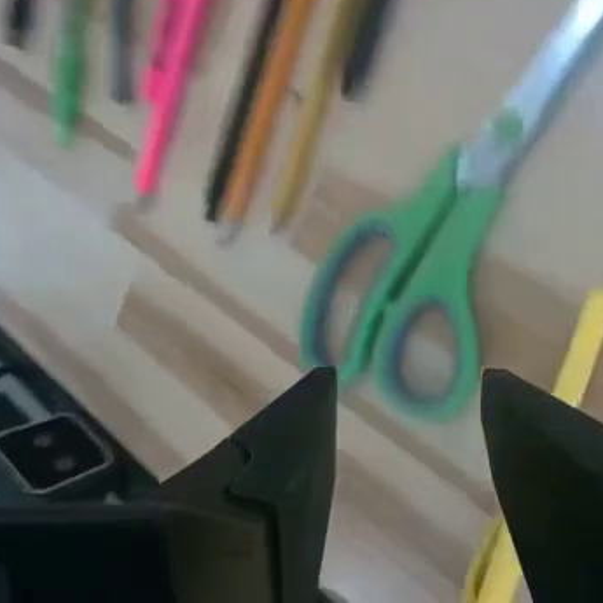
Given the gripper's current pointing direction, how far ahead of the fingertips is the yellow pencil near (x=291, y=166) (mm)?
146 millimeters
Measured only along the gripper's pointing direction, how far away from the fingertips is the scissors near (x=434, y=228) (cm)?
11 centimeters
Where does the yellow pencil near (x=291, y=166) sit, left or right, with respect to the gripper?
left
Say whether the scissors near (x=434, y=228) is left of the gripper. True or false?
false
